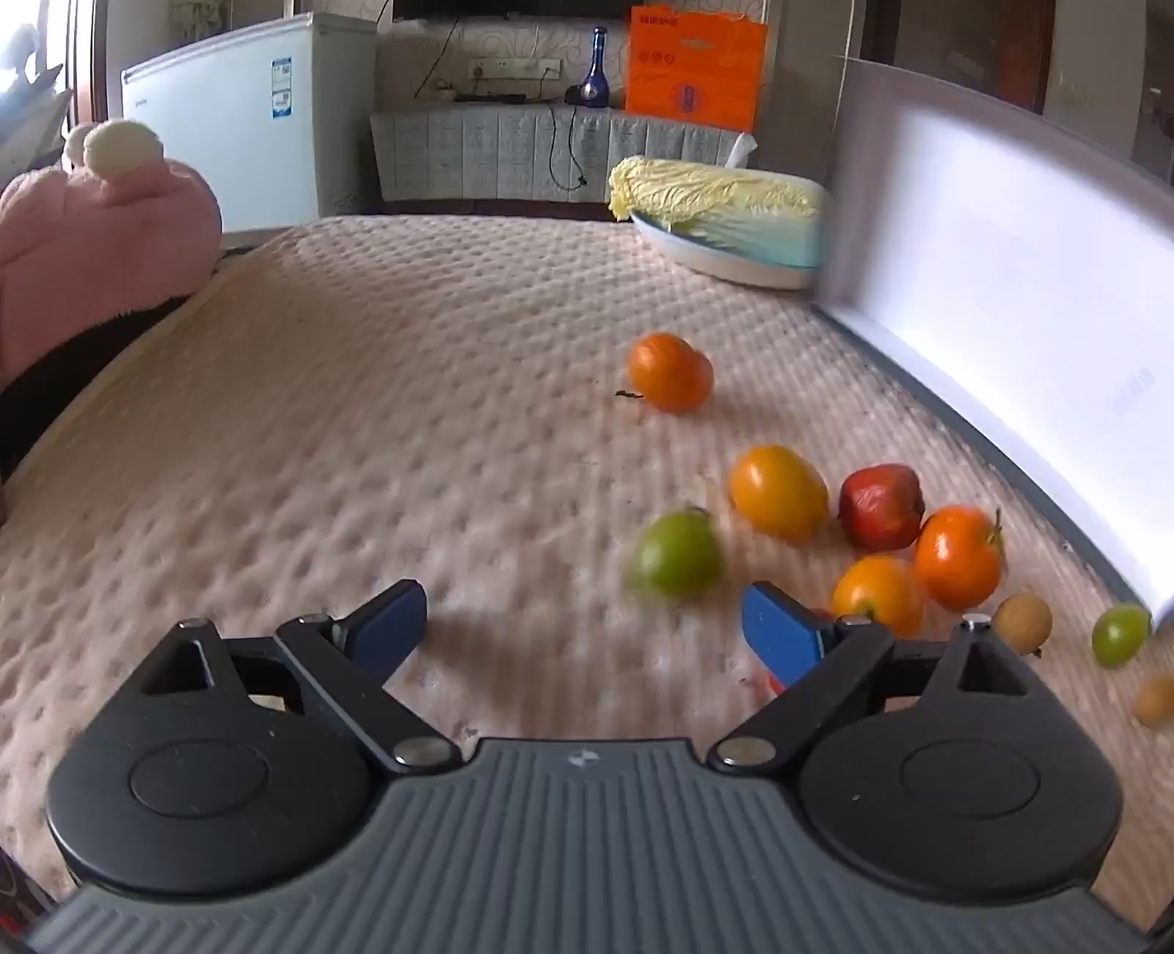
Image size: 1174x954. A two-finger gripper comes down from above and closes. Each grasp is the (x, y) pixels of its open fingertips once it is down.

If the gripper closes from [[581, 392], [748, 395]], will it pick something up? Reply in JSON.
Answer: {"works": true}

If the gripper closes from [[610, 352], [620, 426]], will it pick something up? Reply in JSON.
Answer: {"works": false, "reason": "slips"}

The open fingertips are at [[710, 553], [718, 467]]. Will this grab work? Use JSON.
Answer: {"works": false, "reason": "slips"}

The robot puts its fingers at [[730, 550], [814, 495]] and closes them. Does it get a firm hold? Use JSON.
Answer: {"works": true}

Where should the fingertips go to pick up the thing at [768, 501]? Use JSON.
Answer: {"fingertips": [[723, 470], [819, 569]]}

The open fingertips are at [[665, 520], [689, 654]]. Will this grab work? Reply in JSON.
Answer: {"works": true}

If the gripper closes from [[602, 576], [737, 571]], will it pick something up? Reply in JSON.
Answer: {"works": true}

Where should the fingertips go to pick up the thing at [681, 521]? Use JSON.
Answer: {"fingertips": [[597, 569], [746, 579]]}

